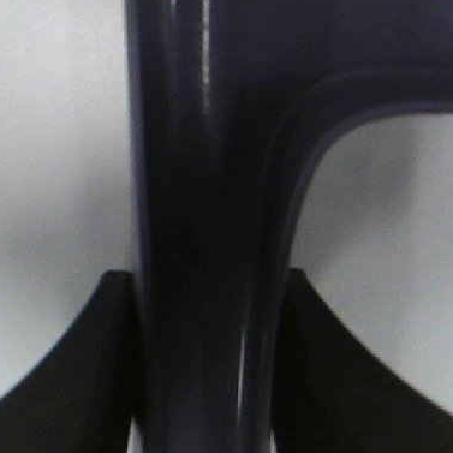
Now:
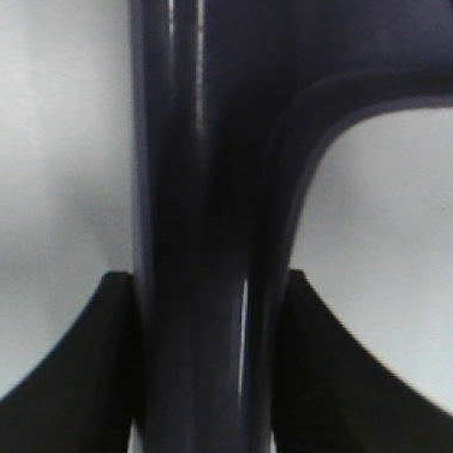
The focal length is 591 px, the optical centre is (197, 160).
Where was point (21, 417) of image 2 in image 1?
on the gripper
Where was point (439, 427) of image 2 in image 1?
on the gripper
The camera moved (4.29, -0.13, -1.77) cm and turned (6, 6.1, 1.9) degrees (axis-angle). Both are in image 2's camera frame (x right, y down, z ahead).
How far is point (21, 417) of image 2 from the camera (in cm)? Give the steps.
Match in image 1: it moves with the camera, so can't triangulate
Depth by eye ≈ 7.1 cm
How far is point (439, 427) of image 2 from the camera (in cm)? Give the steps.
Match in image 1: it moves with the camera, so can't triangulate
Depth by eye ≈ 6.9 cm
